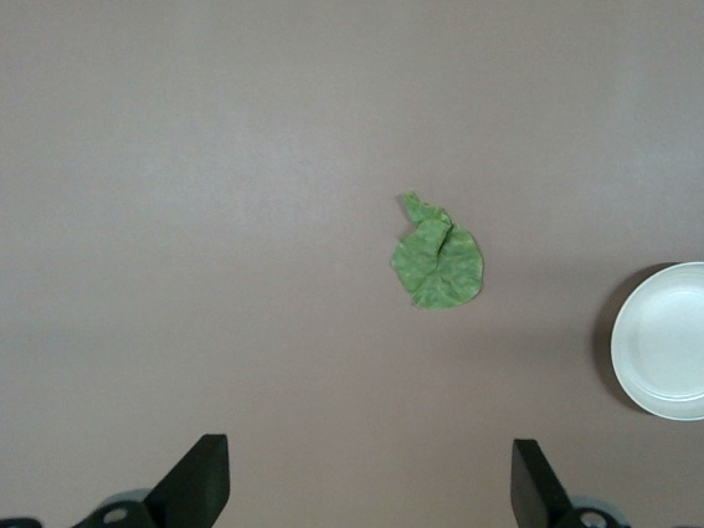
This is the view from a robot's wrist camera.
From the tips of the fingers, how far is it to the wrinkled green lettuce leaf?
About 44.0 centimetres
